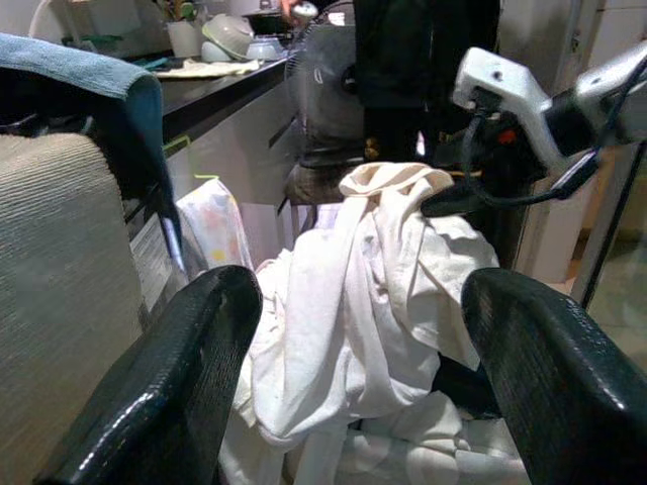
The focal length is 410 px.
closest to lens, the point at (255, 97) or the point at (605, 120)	The point at (605, 120).
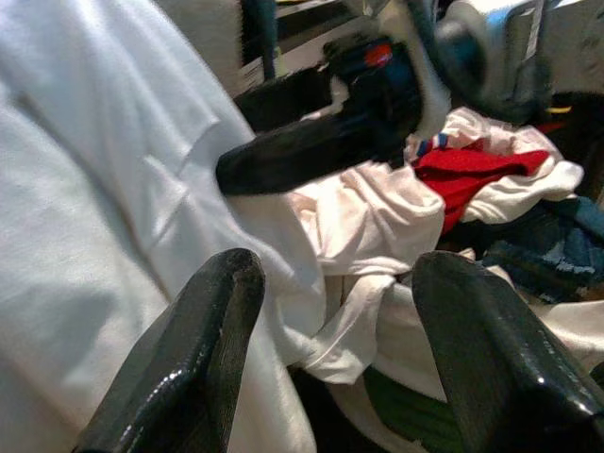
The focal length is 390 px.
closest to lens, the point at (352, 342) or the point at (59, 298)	The point at (59, 298).
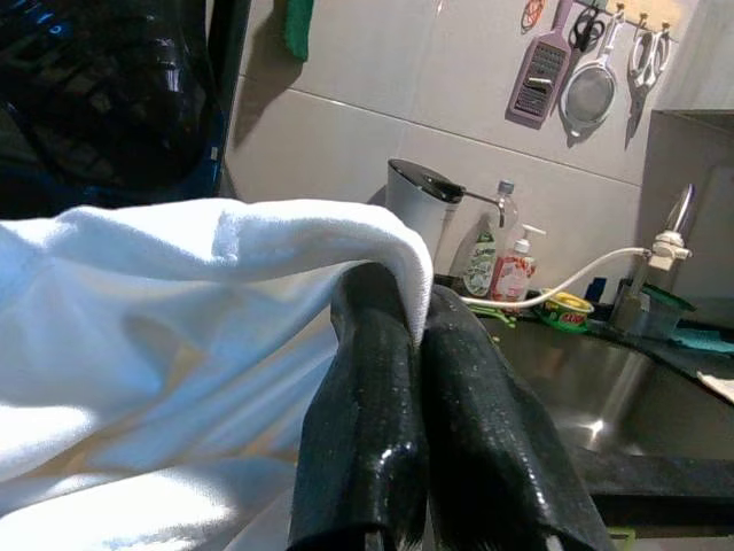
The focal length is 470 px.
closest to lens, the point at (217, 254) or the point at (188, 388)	The point at (217, 254).
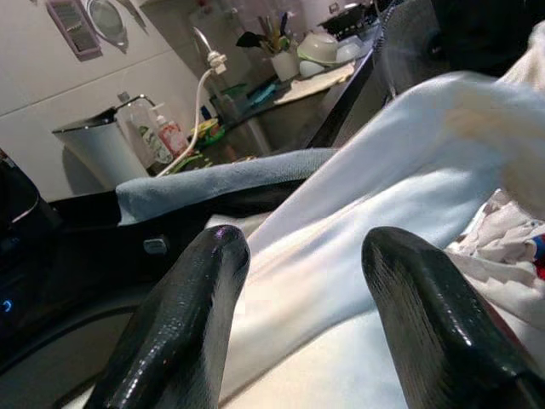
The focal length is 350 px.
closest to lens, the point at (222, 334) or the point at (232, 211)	The point at (222, 334).
